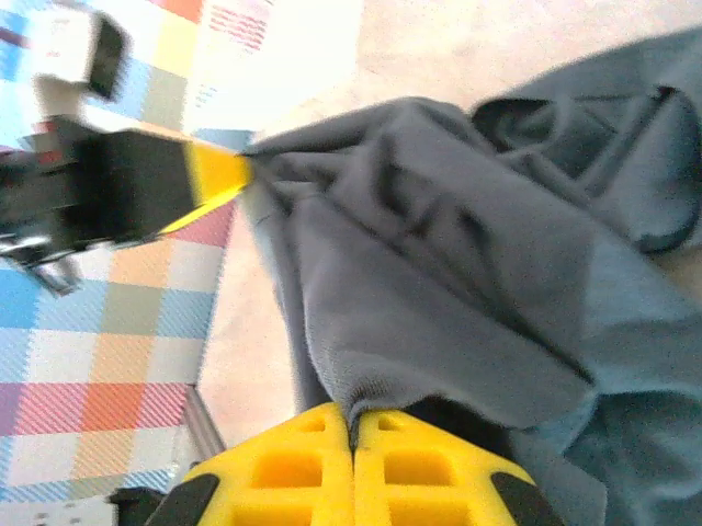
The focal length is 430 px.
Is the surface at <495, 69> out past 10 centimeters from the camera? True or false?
true
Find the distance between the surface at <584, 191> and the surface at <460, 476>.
15.3 centimeters
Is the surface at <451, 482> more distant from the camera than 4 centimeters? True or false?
true
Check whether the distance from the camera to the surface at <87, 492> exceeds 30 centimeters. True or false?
true
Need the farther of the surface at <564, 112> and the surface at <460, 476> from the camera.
the surface at <564, 112>
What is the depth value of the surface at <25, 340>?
64.4 centimeters
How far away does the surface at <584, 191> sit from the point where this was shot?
17.7 centimeters
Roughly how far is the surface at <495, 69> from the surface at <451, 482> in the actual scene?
28.7 centimeters
